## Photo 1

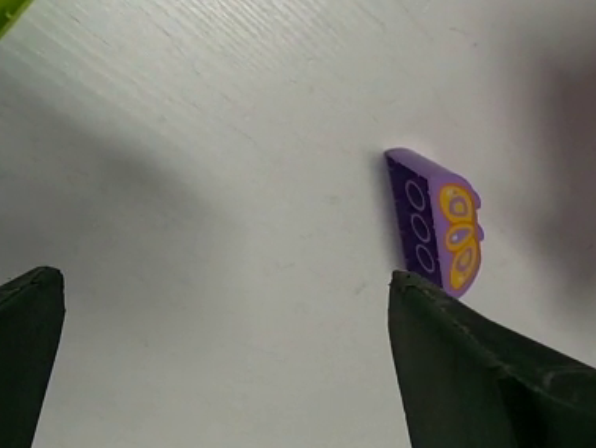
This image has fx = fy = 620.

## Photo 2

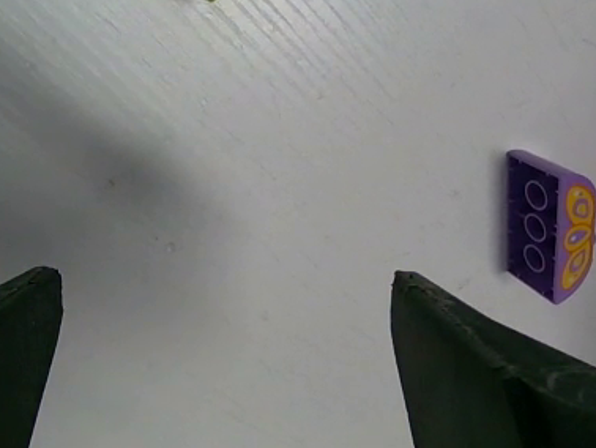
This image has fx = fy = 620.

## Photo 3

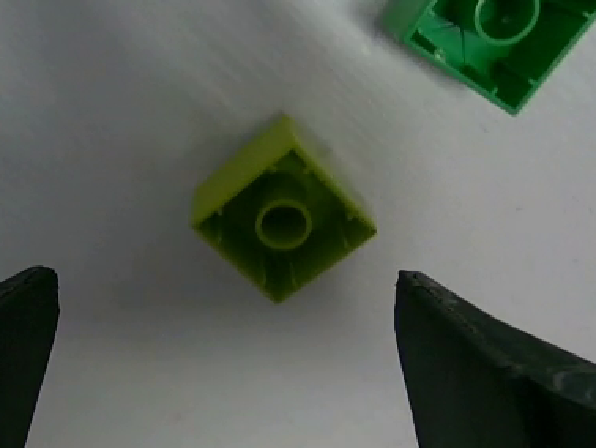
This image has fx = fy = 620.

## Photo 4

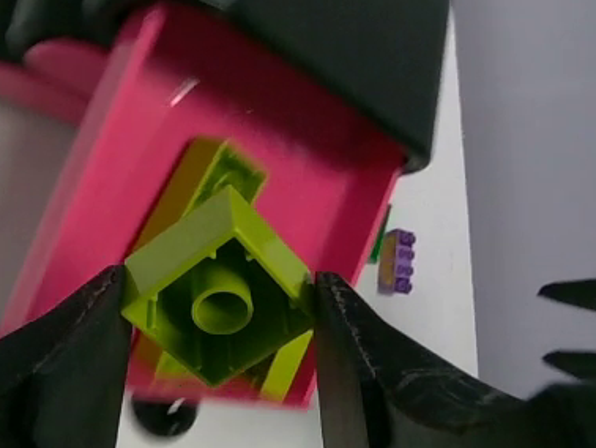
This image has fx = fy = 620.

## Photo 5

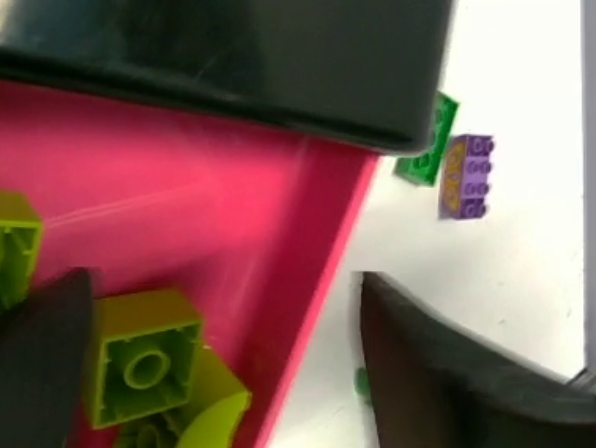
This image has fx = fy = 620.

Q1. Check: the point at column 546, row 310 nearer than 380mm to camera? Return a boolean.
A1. False

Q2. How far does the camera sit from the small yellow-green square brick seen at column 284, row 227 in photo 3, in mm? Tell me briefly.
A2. Around 152mm.

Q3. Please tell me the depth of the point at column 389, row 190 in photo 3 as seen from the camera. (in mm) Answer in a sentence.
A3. The depth is 168mm.

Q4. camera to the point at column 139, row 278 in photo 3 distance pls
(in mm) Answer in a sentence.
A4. It's roughly 174mm from the lens.

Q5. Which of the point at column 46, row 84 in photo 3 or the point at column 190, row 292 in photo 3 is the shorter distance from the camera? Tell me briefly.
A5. Should be the point at column 46, row 84 in photo 3.

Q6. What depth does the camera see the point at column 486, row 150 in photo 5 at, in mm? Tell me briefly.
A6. 468mm from the camera.

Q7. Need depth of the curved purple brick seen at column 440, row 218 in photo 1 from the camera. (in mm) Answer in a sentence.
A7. The curved purple brick seen at column 440, row 218 in photo 1 sits about 245mm away.

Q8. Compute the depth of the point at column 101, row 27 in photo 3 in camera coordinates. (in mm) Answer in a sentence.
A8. The point at column 101, row 27 in photo 3 sits about 140mm away.

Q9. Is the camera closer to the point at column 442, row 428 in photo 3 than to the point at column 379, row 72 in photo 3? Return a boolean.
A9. True

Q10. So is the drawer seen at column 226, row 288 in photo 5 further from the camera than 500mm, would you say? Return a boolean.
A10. False

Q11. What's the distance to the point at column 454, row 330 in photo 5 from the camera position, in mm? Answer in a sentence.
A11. It's 107mm away.

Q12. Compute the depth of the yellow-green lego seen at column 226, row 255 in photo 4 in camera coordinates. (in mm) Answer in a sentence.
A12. The depth is 140mm.

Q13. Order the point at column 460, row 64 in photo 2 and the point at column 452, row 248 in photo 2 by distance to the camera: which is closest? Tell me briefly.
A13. Should be the point at column 460, row 64 in photo 2.

